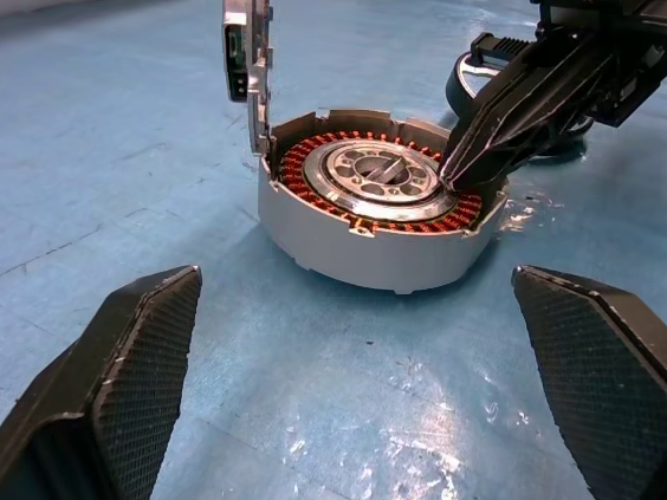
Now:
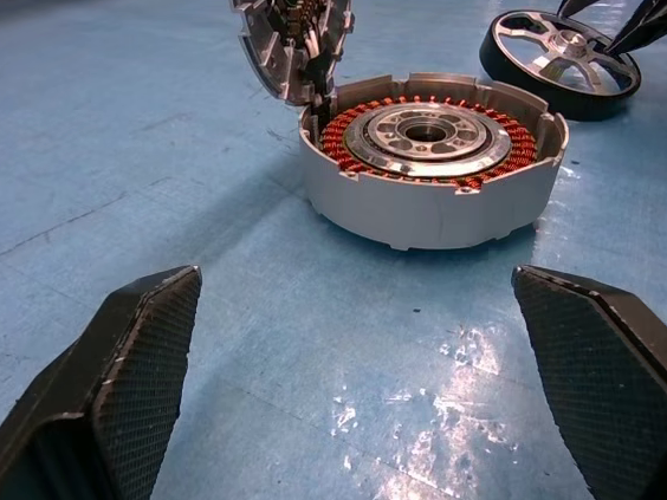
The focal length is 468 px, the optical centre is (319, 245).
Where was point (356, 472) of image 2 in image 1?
[303, 498]
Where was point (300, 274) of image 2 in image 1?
[264, 307]
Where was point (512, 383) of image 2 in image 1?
[452, 413]
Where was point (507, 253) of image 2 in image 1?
[458, 287]
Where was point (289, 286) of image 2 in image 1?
[252, 319]
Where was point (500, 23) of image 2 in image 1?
[465, 61]
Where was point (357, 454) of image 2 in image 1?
[305, 481]
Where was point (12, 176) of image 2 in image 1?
out of view
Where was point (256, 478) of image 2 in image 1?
out of view
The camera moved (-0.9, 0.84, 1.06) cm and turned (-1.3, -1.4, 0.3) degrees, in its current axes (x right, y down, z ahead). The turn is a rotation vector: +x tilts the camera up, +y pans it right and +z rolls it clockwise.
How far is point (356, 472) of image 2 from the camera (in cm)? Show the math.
Match in image 1: (303, 498)
Lens distortion: small
Without the rotation = (303, 498) rotated by (1.3, 1.4, -0.3) degrees = (316, 484)
Disparity in x = 316 − 356 = -40 px
Pixels from centre = 316 − 319 = -3 px
Depth = (focal length × move right − pixels from centre × move ahead) / disparity = (468 × (-0.9) − (-3) × 1.06) / (-40) = (-421.2 − (-3.18)) / (-40) = -418.02 / (-40) = 10.5 cm
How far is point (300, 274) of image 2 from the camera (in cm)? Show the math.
Match in image 1: (264, 307)
Lens distortion: small
Without the rotation = (264, 307) rotated by (1.3, 1.4, -0.3) degrees = (276, 296)
Disparity in x = 276 − 300 = -24 px
Pixels from centre = 276 − 319 = -43 px
Depth = (focal length × move right − pixels from centre × move ahead) / disparity = (468 × (-0.9) − (-43) × 1.06) / (-24) = (-421.2 − (-45.58)) / (-24) = -375.62 / (-24) = 15.7 cm
